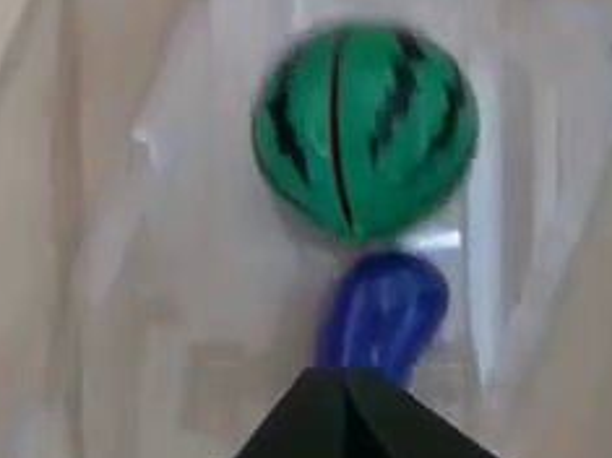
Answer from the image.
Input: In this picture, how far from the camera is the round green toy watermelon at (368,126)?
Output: 21.3 centimeters
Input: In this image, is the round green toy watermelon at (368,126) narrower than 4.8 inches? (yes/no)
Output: yes
